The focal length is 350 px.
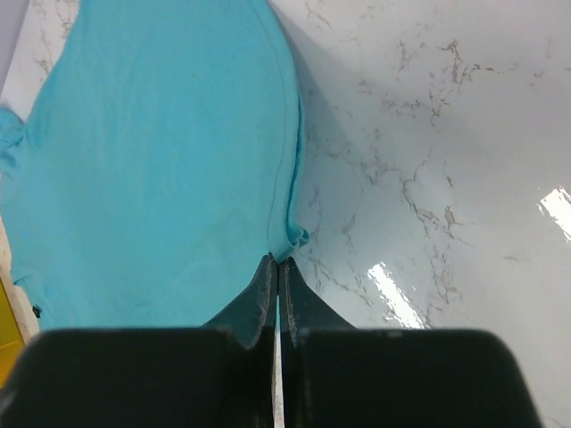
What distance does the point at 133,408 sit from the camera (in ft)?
0.097

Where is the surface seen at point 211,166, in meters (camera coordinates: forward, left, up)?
(0.311, 0.064, 0.043)

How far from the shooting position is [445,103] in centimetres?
20.4

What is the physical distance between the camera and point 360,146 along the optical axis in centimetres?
23.7

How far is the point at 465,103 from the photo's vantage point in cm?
19.9

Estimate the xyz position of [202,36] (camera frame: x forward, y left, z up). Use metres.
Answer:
(0.298, 0.069, 0.154)

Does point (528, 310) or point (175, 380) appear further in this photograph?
point (528, 310)

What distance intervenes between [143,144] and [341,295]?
0.255m

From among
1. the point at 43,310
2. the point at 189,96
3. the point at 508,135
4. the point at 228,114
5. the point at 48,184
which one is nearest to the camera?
the point at 508,135

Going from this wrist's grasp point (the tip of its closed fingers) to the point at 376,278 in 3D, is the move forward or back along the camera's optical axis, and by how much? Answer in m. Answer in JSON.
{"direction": "forward", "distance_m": 0.093}

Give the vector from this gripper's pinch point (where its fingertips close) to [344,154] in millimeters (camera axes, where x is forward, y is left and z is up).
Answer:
(95, -44, 63)

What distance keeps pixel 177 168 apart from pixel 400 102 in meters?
0.213

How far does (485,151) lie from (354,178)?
3.17 inches

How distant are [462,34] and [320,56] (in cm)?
9.0

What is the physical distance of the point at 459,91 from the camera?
0.654ft

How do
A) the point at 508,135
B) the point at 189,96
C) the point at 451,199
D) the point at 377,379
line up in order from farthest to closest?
the point at 189,96 → the point at 451,199 → the point at 508,135 → the point at 377,379

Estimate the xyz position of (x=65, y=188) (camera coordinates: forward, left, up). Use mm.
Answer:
(473, 298, 36)

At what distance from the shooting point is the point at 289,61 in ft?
0.826

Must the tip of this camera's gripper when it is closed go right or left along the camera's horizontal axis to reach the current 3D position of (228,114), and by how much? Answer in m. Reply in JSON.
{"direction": "left", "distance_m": 0.044}

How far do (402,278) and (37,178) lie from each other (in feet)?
1.778

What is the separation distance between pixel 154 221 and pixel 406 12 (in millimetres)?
293

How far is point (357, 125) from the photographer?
23.6cm

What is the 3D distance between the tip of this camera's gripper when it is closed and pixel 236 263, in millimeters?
164

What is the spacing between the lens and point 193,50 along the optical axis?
0.307 metres

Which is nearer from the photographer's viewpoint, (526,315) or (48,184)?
(526,315)

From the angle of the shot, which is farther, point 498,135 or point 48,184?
point 48,184

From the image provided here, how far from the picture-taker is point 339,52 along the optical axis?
237 millimetres
